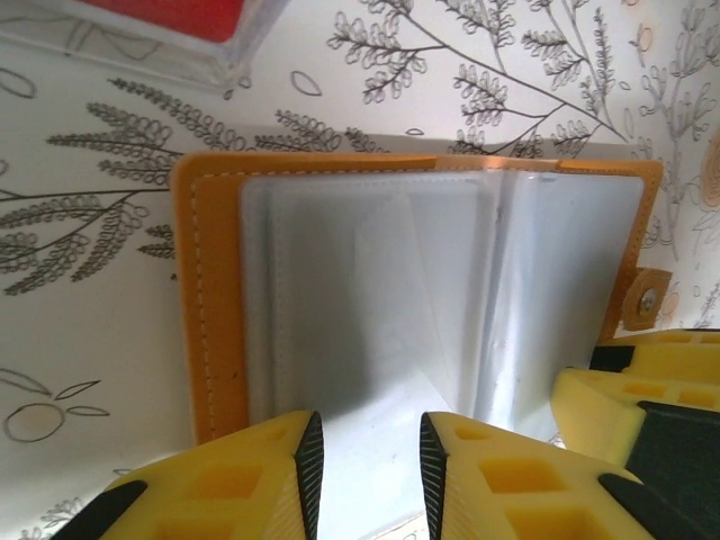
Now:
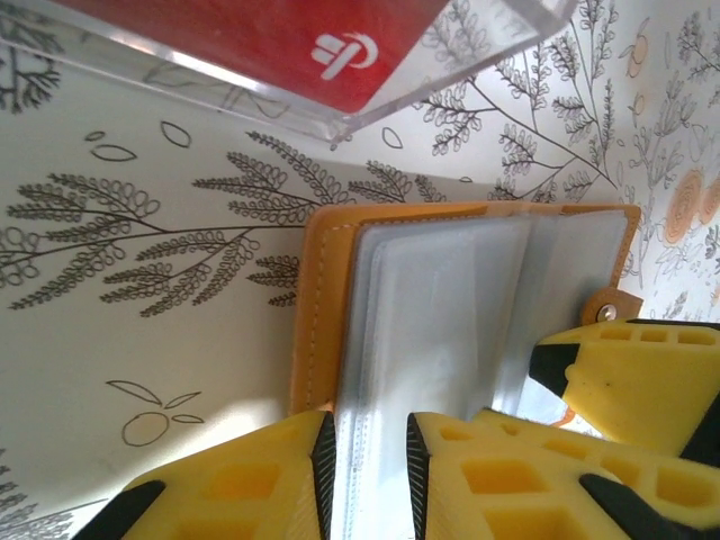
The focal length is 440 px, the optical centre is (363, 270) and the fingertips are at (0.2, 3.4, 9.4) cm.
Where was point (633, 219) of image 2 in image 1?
[654, 178]
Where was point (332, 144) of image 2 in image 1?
[225, 91]
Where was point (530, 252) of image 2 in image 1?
[505, 216]
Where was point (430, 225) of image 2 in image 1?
[349, 178]
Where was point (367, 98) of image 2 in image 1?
[233, 20]
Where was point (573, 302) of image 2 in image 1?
[578, 274]
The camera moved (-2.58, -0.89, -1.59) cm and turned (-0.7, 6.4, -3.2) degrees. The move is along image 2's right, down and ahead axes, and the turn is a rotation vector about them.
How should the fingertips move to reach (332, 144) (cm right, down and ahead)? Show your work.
In image 1: (225, 91)
Lens distortion: small
Corrected for the turn = (225, 91) rotated by (0.7, -6.4, 3.2) degrees = (179, 68)
Parallax in x = 179 - 332 = -153 px
Pixels from centre = 179 - 363 = -184 px
Depth = (focal length * move right - pixels from centre * move ahead) / parallax = (440 * (-2.58) - (-184) * (-1.59)) / (-153) = (-1135.2 - 292.56) / (-153) = -1427.76 / (-153) = 9.3 cm
Right of the camera = (x - centre x) * depth / focal length = (332 - 363) * 9.3 / 440 = -0.7 cm
Down from the camera = (y - centre y) * depth / focal length = (144 - 270) * 9.3 / 440 = -2.7 cm
Offset = (right, down, depth) - fingertips = (-0.7, -2.7, 9.3) - (0.2, 3.4, 9.4) = (-0.9, -6.1, -0.1) cm
Would the fingertips close on that exact spot? no
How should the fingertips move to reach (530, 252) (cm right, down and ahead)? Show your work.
In image 1: (505, 216)
Lens distortion: small
Corrected for the turn = (505, 216) rotated by (0.7, -6.4, 3.2) degrees = (455, 219)
Parallax in x = 455 - 530 = -75 px
Pixels from centre = 455 - 363 = 92 px
Depth = (focal length * move right - pixels from centre * move ahead) / parallax = (440 * (-2.58) - 92 * (-1.59)) / (-75) = (-1135.2 - (-146.28)) / (-75) = -988.92 / (-75) = 13.2 cm
Right of the camera = (x - centre x) * depth / focal length = (530 - 363) * 13.2 / 440 = 5.0 cm
Down from the camera = (y - centre y) * depth / focal length = (252 - 270) * 13.2 / 440 = -0.5 cm
Offset = (right, down, depth) - fingertips = (5.0, -0.5, 13.2) - (0.2, 3.4, 9.4) = (4.8, -3.9, 3.8) cm
Would the fingertips close on that exact spot? no
